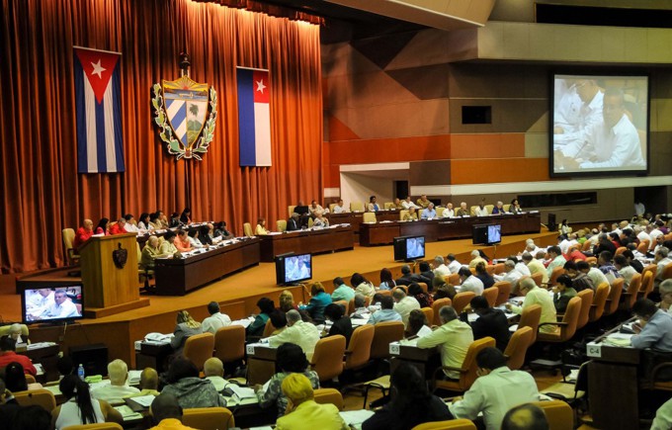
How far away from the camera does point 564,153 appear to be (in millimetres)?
22391

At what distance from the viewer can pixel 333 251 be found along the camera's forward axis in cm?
1684

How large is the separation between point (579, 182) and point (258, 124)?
10190mm

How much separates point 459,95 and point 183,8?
27.1 feet

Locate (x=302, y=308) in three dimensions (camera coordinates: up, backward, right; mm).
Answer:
(-1158, -9008, -408)

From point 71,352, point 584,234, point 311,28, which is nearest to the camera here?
point 71,352

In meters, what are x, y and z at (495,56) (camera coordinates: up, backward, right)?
(4.38, -20.23, 4.42)

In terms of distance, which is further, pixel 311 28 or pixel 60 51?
pixel 311 28

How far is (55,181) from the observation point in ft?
45.9

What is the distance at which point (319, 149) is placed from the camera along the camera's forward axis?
2159 centimetres

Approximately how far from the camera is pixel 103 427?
4.08 metres

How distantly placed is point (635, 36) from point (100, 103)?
1564 centimetres

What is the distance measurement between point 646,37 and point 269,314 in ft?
61.1

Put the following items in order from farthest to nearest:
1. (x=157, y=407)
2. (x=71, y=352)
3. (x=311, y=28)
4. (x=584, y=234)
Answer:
(x=311, y=28), (x=584, y=234), (x=71, y=352), (x=157, y=407)

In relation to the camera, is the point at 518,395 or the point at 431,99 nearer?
the point at 518,395

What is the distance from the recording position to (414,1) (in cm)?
1731

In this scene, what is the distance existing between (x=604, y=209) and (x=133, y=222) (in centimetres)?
1512

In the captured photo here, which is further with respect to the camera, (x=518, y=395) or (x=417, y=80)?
(x=417, y=80)

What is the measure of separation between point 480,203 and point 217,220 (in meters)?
7.77

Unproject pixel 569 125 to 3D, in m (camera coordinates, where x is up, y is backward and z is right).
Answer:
(2.75, -22.34, 7.15)

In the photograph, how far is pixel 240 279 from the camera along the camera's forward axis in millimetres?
13203

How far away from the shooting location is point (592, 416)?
6.01 m

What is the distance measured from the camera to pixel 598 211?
74.2 feet
